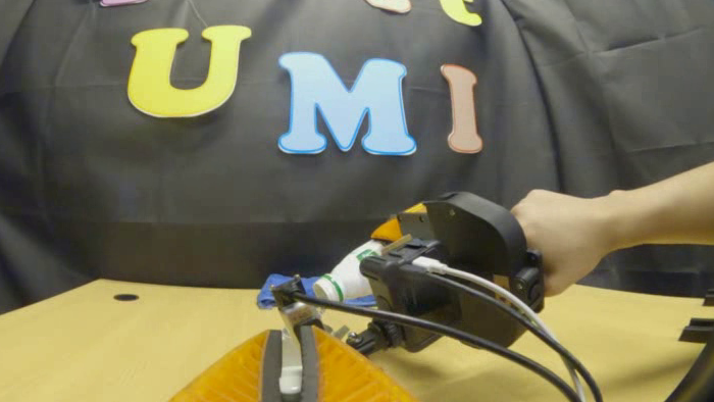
Query: How far does the spot at pixel (479, 22) sit from the spot at pixel (189, 24) in m?
Result: 1.038 m
Query: what depth is the spot at pixel (399, 131) at
[m]
Result: 0.881 m
Query: What is the depth value of the spot at pixel (92, 379) in m?
Result: 0.232 m
Query: Could you estimate how far the spot at pixel (227, 284) is from the camera in m?
Result: 0.745 m
